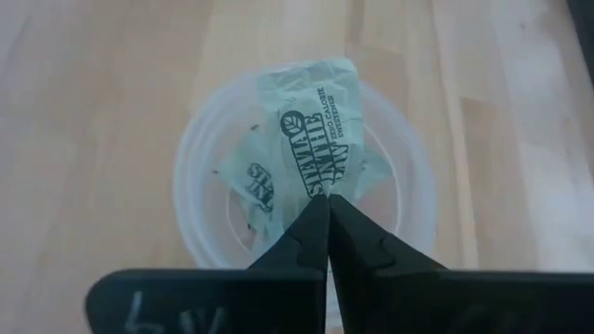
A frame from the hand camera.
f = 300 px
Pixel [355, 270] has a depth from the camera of 7 cm.
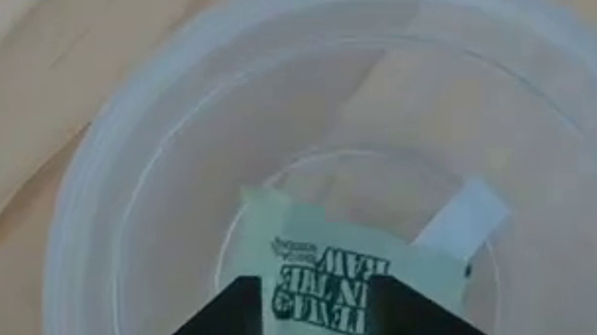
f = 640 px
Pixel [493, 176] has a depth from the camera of 16 cm.
